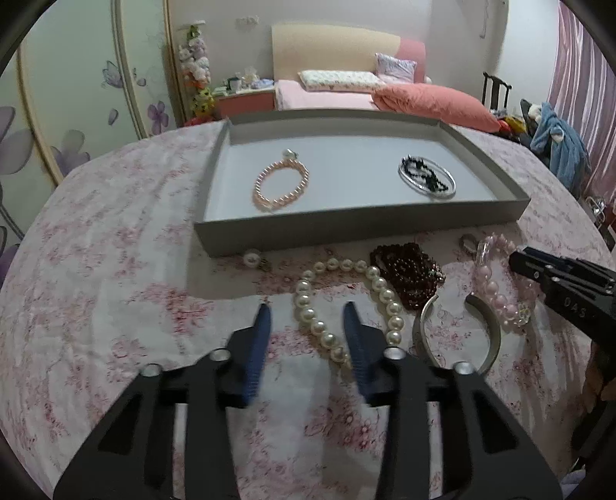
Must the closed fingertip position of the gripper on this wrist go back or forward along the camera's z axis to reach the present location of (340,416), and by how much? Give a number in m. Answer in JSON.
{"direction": "back", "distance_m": 0.031}

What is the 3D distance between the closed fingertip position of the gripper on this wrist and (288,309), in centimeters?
1.5

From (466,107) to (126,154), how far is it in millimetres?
1521

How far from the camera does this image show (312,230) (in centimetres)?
15.6

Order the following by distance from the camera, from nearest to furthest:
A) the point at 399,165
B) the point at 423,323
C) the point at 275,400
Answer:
the point at 275,400, the point at 423,323, the point at 399,165

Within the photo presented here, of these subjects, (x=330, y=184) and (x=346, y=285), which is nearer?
(x=346, y=285)

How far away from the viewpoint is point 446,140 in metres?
0.297

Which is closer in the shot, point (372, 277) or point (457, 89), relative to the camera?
point (372, 277)

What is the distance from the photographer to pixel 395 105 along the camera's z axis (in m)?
1.102

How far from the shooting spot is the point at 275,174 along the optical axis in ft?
0.742

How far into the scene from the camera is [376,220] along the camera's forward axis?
0.158m

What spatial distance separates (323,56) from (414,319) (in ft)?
7.389

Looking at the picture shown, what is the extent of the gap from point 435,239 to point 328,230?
0.306 ft

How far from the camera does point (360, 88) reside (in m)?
1.476

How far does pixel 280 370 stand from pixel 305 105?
1.469m

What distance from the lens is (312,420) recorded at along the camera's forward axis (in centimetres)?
9.8

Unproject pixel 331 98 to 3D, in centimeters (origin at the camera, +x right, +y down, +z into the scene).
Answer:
(15.9, -101.7, 135.7)

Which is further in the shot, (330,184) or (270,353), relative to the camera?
(330,184)

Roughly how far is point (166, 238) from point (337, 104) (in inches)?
56.94

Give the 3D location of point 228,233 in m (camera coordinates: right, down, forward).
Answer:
(-0.050, -0.011, 0.146)

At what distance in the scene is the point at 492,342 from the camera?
4.60 inches

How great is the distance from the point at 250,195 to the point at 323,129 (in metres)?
0.160

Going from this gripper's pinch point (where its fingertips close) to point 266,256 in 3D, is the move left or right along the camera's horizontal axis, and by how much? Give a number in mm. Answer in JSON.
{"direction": "left", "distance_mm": 28}

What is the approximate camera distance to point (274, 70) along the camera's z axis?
161.7cm

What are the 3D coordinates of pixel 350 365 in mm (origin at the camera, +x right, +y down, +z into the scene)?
(23, 63, 118)

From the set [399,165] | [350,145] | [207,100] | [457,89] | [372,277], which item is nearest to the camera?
[372,277]

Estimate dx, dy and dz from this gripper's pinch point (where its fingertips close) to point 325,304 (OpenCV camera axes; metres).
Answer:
(0.011, -0.002, 0.012)
